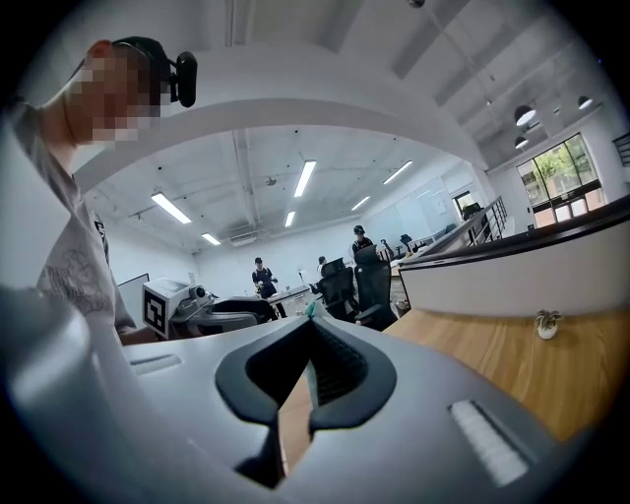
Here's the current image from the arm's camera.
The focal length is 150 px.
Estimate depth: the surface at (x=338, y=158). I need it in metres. The camera is 3.741m from the surface at (x=338, y=158).
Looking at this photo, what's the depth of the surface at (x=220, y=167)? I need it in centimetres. Its depth is about 245.9cm.
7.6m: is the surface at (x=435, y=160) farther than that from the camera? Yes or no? no
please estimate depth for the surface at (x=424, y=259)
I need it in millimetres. 690mm.
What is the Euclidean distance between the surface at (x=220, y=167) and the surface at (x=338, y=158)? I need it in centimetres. About 296.5cm.
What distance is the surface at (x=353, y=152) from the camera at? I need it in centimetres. Roughly 364.1cm from the viewpoint.
